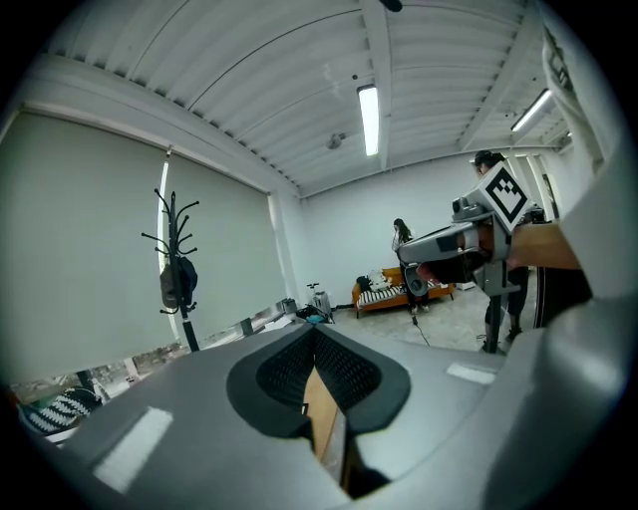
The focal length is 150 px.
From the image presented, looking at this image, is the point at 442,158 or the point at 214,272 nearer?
the point at 214,272

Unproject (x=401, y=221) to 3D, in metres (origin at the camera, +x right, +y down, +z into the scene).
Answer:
(1.386, -0.483, 2.208)

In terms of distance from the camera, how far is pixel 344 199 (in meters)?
3.26

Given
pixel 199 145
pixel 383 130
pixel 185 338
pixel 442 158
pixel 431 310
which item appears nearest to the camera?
pixel 185 338

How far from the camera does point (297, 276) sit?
2.57 m

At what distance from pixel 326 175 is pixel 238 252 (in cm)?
245.9

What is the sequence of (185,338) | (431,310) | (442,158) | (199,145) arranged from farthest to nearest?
(442,158) → (431,310) → (199,145) → (185,338)

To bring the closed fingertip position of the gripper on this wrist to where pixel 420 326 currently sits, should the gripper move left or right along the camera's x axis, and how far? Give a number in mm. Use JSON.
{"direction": "right", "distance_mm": 1406}

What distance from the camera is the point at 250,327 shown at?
166.2 centimetres

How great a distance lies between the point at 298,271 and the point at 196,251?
5.544 ft

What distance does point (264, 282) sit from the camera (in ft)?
6.79

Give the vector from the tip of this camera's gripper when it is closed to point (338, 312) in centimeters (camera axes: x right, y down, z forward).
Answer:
(48.9, 126.5, 297.4)

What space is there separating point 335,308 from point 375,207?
7.912 feet

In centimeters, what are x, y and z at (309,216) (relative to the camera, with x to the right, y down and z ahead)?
(-14.0, -83.5, 353.2)

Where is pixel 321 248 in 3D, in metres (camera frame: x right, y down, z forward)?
(0.140, -0.067, 3.427)

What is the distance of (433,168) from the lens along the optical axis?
257.2 centimetres

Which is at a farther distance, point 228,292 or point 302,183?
point 302,183

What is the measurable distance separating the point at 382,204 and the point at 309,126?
6.950 feet

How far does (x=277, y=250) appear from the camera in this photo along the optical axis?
100.62 inches

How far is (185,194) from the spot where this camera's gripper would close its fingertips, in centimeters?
182.2

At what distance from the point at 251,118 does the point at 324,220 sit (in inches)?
96.05

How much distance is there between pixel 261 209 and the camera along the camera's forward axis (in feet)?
7.81

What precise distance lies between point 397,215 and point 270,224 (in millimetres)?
2538

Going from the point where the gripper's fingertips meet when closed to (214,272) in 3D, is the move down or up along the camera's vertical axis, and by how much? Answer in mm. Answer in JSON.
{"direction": "down", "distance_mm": 166}

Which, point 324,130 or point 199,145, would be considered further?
point 324,130

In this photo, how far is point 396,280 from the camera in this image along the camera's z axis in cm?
259.5

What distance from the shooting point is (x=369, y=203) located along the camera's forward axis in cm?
307.7
